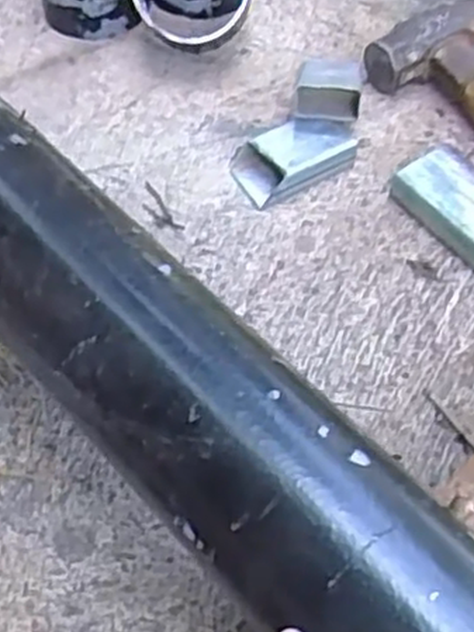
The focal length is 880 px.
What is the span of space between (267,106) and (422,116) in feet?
0.320

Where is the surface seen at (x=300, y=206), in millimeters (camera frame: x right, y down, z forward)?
(37, -64, 519)

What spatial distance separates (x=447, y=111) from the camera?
556 mm

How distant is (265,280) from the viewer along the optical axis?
1.597 ft

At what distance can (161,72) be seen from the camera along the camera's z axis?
1.953ft

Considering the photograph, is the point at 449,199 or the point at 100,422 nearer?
the point at 100,422

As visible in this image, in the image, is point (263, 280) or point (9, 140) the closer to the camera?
point (9, 140)

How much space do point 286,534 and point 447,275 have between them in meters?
0.257

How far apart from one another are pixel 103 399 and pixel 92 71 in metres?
0.347

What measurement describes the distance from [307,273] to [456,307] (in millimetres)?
83

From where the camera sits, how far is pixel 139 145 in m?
0.554

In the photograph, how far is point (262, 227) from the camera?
510mm

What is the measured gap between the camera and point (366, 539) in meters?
0.263

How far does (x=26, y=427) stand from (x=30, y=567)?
73 mm

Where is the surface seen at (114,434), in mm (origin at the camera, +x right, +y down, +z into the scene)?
(-43, 42, 308)

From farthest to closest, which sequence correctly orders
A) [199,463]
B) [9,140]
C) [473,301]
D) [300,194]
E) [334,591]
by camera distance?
[300,194]
[473,301]
[9,140]
[199,463]
[334,591]

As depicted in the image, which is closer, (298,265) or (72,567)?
(72,567)

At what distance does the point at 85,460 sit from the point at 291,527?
0.184m

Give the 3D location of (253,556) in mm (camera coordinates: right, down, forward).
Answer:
(5, 76, 275)

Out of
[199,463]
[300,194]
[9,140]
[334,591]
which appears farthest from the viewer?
[300,194]

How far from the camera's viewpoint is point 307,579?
262mm

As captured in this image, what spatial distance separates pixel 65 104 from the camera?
570 mm

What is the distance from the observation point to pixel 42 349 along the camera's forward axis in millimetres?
326
